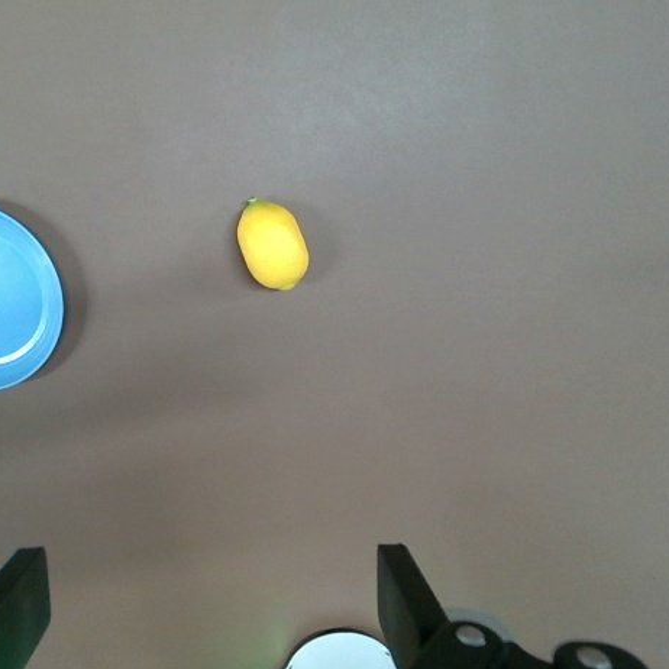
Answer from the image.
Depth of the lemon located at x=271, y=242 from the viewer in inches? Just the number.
19.6
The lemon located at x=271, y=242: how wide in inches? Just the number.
2.2
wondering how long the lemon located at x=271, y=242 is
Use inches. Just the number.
3.5
